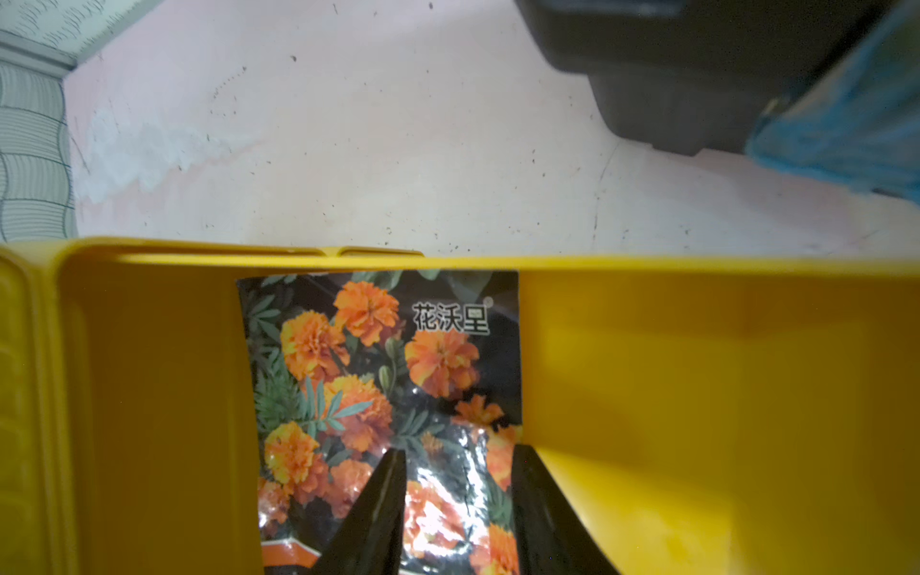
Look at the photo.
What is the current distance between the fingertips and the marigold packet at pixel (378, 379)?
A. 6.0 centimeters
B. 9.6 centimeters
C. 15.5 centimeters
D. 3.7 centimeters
D
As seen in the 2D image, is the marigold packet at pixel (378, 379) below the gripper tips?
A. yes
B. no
B
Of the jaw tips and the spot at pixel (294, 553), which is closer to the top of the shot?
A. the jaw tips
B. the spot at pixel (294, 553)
A
